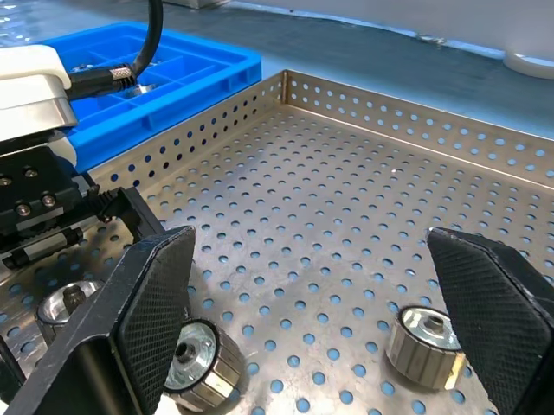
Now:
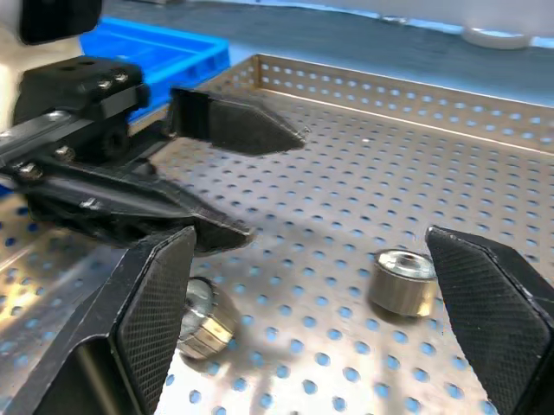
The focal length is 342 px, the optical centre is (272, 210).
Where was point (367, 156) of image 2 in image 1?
[395, 189]
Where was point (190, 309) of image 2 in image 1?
[192, 357]
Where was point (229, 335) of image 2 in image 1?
[231, 388]
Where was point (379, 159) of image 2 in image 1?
[408, 193]
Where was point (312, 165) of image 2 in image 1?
[335, 194]
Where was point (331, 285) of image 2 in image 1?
[346, 337]
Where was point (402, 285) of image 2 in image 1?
[424, 353]
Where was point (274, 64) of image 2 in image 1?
[304, 81]
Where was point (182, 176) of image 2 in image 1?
[198, 196]
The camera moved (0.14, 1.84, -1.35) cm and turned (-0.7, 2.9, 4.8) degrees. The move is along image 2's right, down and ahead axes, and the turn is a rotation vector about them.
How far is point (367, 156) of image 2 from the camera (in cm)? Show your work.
In image 1: (395, 189)
Lens distortion: small
With the camera's turn undone = (395, 189) rotated by (0.7, -2.9, -4.8) degrees = (374, 176)
Parallax in y = 176 - 156 = 20 px
Pixels from centre = 176 - 210 = -34 px
Depth = (focal length * move down - pixels from centre * move ahead) / parallax = (342 * 1.84 - (-34) * (-1.35)) / 20 = (629.28 - 45.9) / 20 = 583.38 / 20 = 29.2 cm
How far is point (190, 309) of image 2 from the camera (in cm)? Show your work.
In image 1: (192, 357)
Lens distortion: small
With the camera's turn undone = (192, 357) rotated by (0.7, -2.9, -4.8) degrees = (187, 361)
Parallax in y = 361 - 309 = 52 px
Pixels from centre = 361 - 210 = 151 px
Depth = (focal length * move down - pixels from centre * move ahead) / parallax = (342 * 1.84 - 151 * (-1.35)) / 52 = (629.28 - (-203.85)) / 52 = 833.13 / 52 = 16.0 cm
